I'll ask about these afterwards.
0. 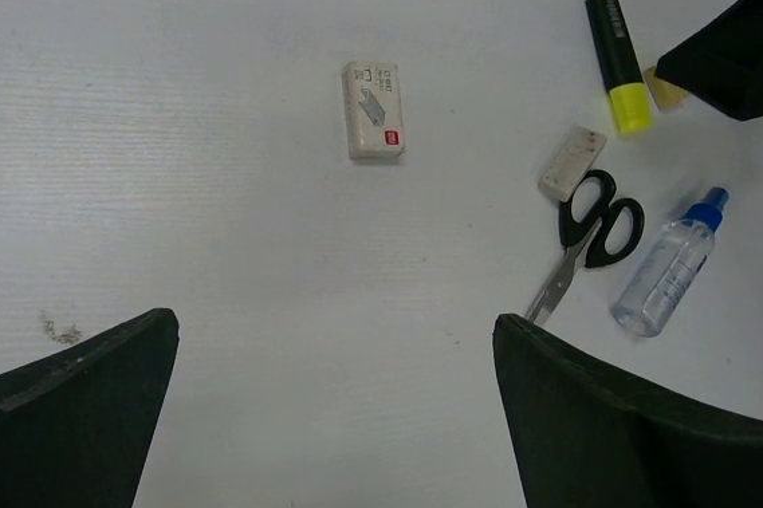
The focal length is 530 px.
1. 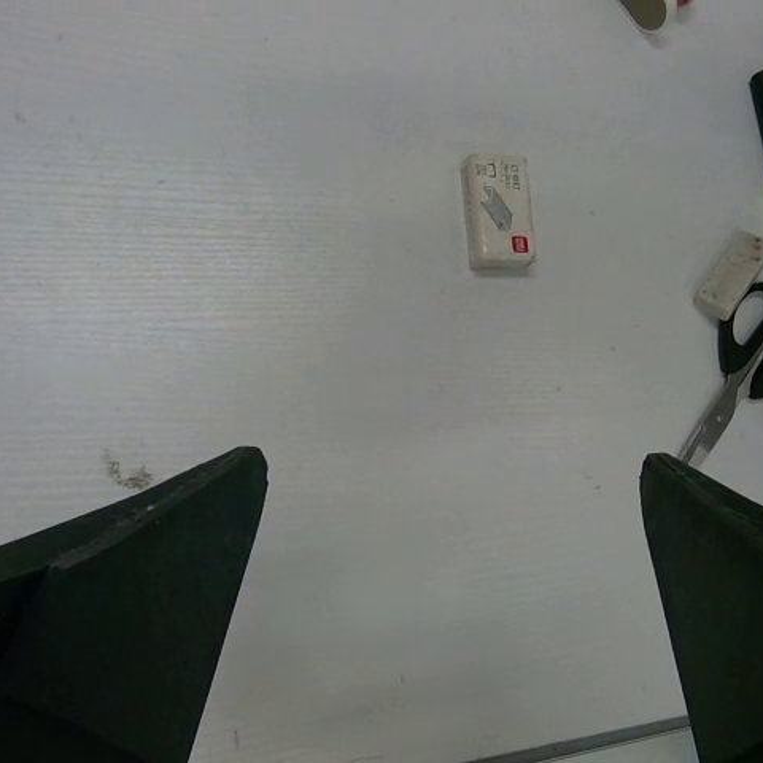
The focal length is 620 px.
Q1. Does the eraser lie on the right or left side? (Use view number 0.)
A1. right

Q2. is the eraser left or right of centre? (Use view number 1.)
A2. right

